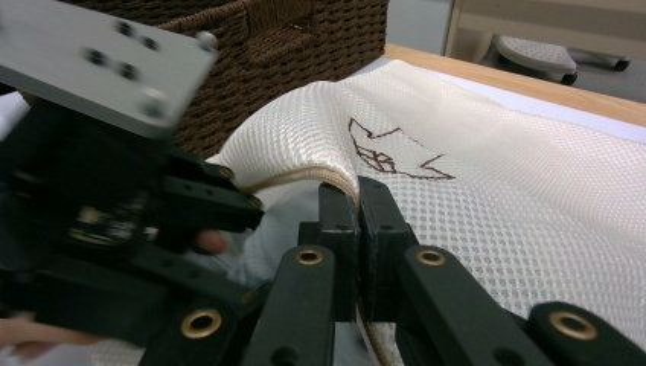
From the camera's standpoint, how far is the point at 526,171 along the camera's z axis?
266mm

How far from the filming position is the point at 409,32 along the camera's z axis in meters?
1.468

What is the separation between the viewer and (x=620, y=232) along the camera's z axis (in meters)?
0.216

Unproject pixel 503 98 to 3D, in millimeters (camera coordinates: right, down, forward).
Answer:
(199, -93, 362)

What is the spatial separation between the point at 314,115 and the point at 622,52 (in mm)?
1422

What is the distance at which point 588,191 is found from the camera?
0.808 feet

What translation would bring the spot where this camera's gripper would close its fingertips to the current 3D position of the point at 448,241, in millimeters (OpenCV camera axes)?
(47, 20, 35)

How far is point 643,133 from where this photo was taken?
0.301m

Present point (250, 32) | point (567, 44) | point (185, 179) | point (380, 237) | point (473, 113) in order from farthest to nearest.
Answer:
point (567, 44) > point (473, 113) > point (250, 32) > point (185, 179) > point (380, 237)

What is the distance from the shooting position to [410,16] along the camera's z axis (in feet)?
4.673

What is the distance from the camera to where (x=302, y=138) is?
12.5cm

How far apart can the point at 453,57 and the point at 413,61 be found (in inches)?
45.36

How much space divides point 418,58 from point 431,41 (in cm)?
111.3

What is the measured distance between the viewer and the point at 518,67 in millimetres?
1660

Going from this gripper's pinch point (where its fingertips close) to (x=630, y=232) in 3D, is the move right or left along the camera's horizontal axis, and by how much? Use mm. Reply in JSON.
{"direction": "right", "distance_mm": 193}

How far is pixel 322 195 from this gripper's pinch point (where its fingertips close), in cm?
1.8

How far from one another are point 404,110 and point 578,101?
0.213m

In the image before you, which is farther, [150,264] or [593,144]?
[593,144]

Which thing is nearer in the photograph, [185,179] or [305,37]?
[185,179]

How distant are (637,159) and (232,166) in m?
0.310

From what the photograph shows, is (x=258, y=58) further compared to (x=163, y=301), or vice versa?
(x=258, y=58)

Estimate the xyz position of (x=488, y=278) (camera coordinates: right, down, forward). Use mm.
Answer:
(66, 38, 131)

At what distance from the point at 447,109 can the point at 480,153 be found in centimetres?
6.7

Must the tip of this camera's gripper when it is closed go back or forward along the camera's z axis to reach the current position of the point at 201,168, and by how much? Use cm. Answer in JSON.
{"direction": "forward", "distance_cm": 4.8}

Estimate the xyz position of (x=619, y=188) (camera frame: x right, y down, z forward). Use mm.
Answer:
(221, 4, 245)

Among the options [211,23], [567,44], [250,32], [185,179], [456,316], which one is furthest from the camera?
[567,44]

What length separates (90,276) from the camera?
9.8cm
